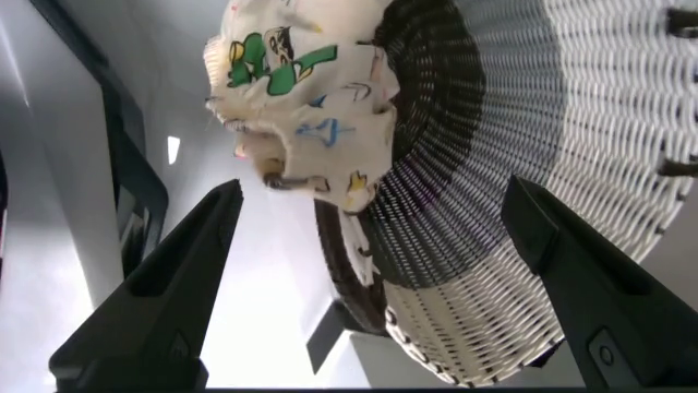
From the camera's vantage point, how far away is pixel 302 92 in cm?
18.4

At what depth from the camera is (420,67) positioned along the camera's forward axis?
621 mm

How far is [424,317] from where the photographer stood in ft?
1.530

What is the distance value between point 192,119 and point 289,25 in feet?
1.529

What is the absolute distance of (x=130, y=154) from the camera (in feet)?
1.438

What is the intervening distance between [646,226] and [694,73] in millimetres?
155

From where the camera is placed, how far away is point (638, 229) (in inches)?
14.26

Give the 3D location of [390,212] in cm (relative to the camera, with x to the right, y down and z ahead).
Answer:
(9.2, 3.4, 67.3)

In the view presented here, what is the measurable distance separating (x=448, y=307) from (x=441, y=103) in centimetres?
35.4

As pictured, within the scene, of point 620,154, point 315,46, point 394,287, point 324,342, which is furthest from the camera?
point 324,342

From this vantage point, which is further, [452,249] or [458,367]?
[452,249]

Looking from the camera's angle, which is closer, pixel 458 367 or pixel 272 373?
pixel 458 367

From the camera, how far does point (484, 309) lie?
1.552 ft

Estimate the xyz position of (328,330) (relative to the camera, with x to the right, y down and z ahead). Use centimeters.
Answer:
(-3.4, 33.6, 87.4)

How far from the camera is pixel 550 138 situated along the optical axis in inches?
17.81

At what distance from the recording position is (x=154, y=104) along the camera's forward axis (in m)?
0.585

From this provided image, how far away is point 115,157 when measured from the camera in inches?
16.67

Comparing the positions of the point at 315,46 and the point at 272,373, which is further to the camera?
the point at 272,373

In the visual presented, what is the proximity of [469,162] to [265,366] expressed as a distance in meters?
0.720

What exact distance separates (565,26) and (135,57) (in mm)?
584

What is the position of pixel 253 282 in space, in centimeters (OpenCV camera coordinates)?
(-19.5, 19.3, 78.0)

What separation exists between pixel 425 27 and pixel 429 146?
21.2 centimetres

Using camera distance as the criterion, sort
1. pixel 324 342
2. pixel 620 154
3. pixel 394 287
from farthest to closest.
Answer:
pixel 324 342 > pixel 394 287 > pixel 620 154
